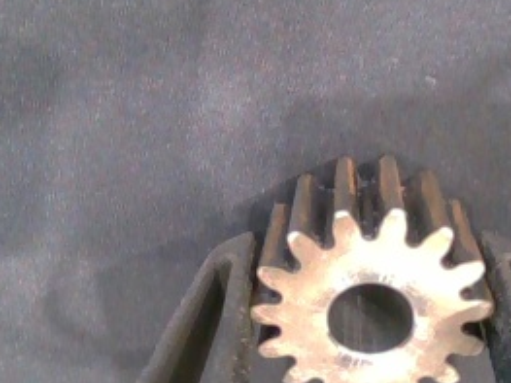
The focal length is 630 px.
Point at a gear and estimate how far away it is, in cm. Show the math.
Pixel: (368, 259)
Opposite edges: (261, 264), (491, 304)
Apparent span = √((491 - 261)² + (304 - 264)²) = 233 px
Physical span ≈ 3.8 cm
Depth = focal length · physical span / apparent span = 630 · 3.8 / 233 = 10.3 cm
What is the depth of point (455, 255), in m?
0.103
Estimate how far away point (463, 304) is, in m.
0.104
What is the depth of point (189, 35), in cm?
10.8
